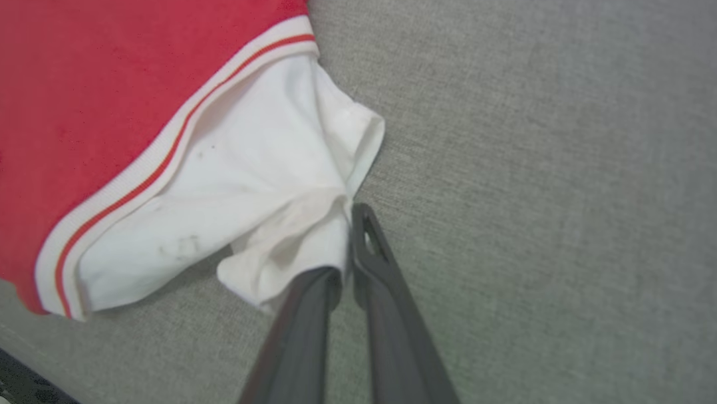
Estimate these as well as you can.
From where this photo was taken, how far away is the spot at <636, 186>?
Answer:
About 13.8 cm.
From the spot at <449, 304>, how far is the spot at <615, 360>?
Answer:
About 6.3 cm.
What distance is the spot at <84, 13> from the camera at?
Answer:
About 14.5 cm.
